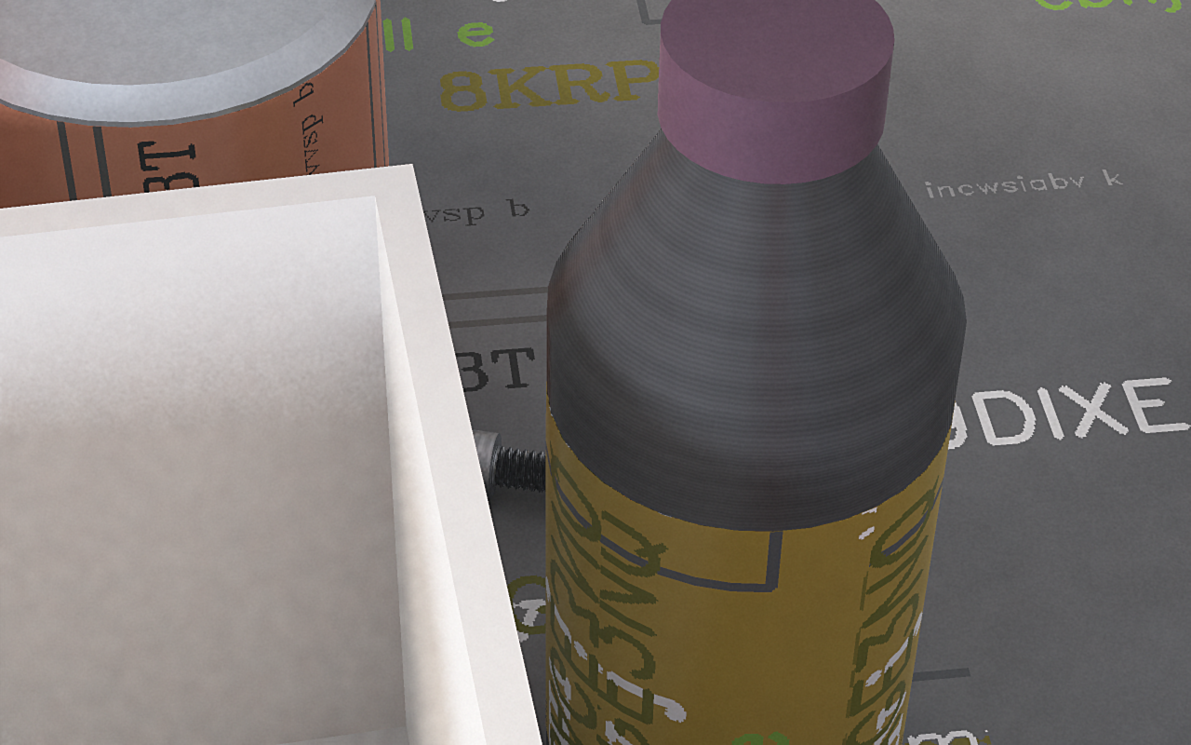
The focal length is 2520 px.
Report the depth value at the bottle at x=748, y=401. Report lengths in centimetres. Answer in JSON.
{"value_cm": 33.2}
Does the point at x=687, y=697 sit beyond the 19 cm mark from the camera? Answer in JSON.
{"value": true}
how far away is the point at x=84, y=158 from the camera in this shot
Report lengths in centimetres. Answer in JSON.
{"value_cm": 39.0}
